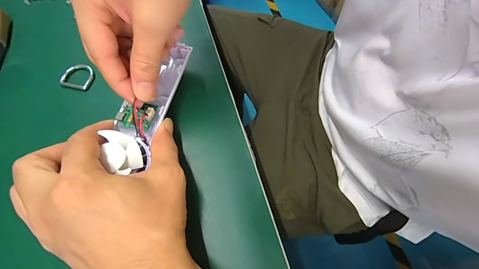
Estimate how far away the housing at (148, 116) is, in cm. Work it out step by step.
Edge pixels: (177, 43), (128, 174)
Real size ≈ 13.1 cm
Size in pixels = √((177 − 128)² + (174 − 43)²) = 140 px
Focal length ≈ 240 px
Distance from the camera = focal length × real size / size in pixels = 240 × 13.1 / 140 = 22.5 cm
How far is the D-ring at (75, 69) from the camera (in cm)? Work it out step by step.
Edge pixels: (60, 78), (94, 78)
Real size ≈ 3.9 cm
Size in pixels = 94 − 60 = 34 px
Distance from the camera = focal length × real size / size in pixels = 240 × 3.9 / 34 = 27.5 cm
